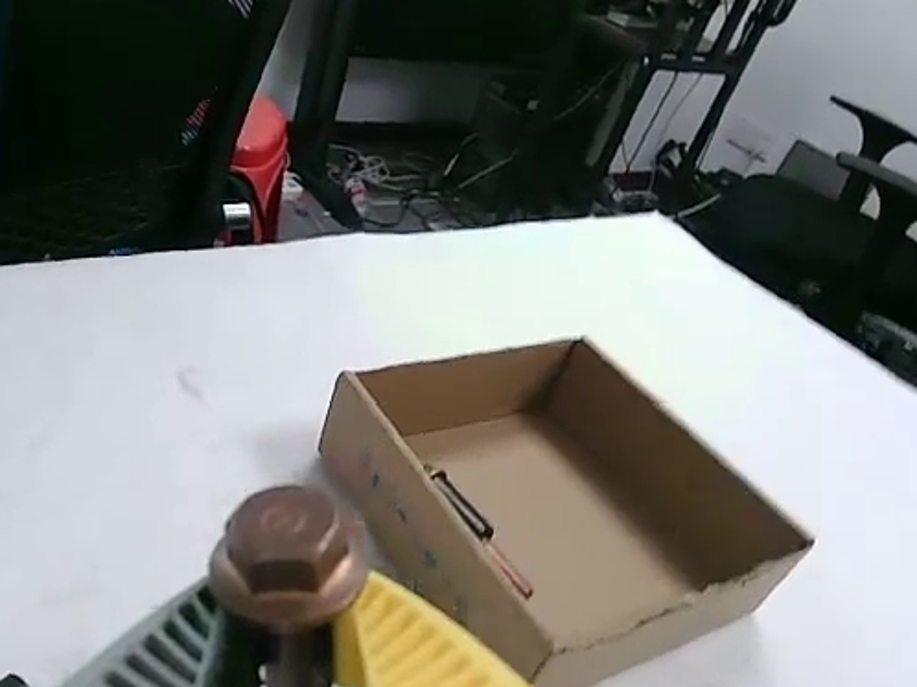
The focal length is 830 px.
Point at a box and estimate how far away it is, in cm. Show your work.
Pixel: (382, 485)
Opposite edges: (381, 368), (708, 632)
Size in pixels = √((708 − 381)² + (632 − 368)²) = 420 px
Real size ≈ 17.7 cm
Depth = focal length × real size / size in pixels = 830 × 17.7 / 420 = 35.0 cm
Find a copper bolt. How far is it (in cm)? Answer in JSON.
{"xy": [284, 558], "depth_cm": 11.2}
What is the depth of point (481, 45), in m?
2.624
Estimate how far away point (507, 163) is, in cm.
255.3
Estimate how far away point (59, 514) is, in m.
0.342
